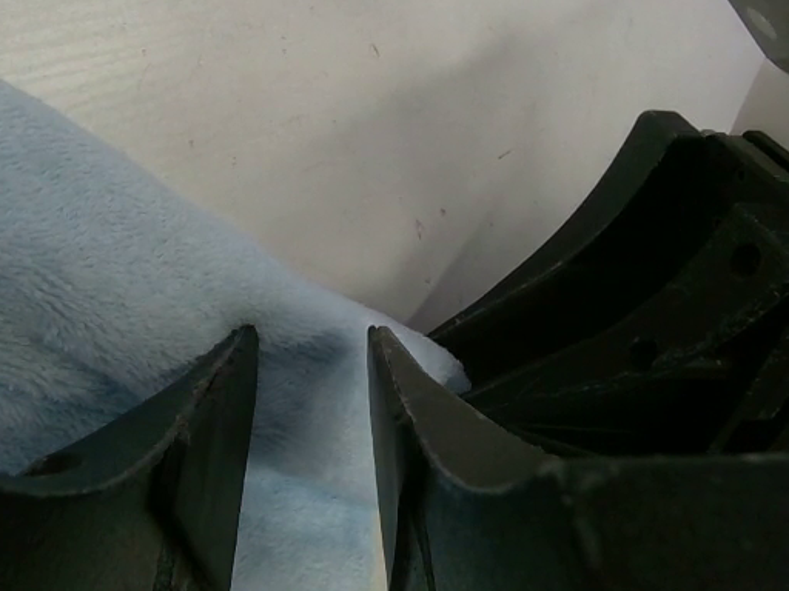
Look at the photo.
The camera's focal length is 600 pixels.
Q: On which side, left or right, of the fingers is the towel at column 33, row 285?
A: Pretty sure it's left.
